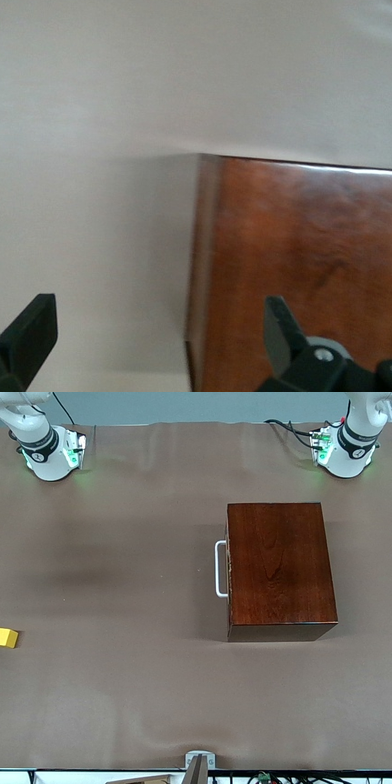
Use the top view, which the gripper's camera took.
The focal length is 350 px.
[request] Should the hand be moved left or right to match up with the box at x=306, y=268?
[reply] right
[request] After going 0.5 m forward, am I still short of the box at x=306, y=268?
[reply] No.
